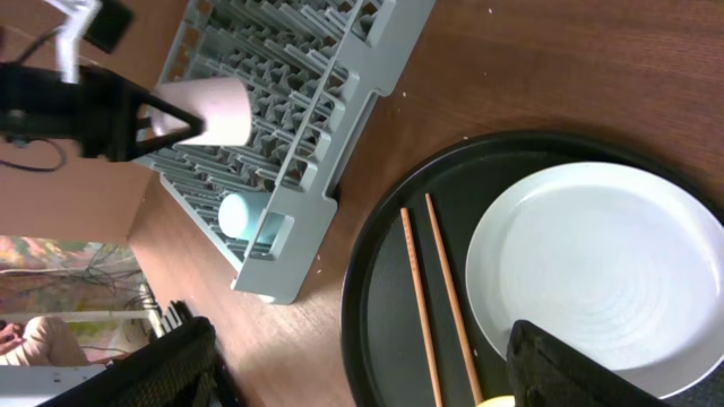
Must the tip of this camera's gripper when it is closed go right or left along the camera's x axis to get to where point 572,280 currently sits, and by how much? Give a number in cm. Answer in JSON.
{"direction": "right", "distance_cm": 18.1}

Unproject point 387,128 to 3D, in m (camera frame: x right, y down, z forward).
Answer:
(0.037, -0.096, 0.474)

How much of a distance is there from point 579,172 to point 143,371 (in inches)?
13.19

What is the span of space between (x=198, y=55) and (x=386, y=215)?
0.56 m

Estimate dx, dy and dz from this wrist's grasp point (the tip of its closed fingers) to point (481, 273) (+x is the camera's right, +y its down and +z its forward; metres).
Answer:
(0.117, 0.032, 0.254)

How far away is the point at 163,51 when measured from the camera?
2.641 feet

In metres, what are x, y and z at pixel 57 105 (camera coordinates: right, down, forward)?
(-0.243, -0.078, 0.293)

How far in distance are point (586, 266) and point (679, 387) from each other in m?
0.10

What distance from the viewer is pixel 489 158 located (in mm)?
376

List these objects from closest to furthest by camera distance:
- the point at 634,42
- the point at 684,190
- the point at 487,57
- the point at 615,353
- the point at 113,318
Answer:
1. the point at 684,190
2. the point at 615,353
3. the point at 634,42
4. the point at 487,57
5. the point at 113,318

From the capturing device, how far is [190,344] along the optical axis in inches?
3.24

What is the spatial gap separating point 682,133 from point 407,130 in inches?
10.17

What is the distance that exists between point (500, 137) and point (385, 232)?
0.17m

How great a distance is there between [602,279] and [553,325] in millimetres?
55

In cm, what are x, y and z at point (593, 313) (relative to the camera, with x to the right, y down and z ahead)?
(19.1, 9.0, 29.6)

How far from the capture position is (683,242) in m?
0.27

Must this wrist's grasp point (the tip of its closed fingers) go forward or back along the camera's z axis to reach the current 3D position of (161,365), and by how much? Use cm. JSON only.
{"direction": "back", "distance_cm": 2.4}

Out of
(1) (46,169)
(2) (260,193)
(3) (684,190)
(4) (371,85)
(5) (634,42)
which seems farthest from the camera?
(1) (46,169)

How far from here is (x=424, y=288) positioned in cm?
39.3

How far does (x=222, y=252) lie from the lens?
592mm

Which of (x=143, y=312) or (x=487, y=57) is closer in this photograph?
(x=487, y=57)

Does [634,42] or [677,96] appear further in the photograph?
[634,42]

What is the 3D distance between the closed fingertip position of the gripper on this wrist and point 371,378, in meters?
0.36

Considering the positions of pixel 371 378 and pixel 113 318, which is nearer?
pixel 371 378

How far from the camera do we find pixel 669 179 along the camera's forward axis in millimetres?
269

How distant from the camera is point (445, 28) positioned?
44.9cm

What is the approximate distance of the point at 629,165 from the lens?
0.29 m
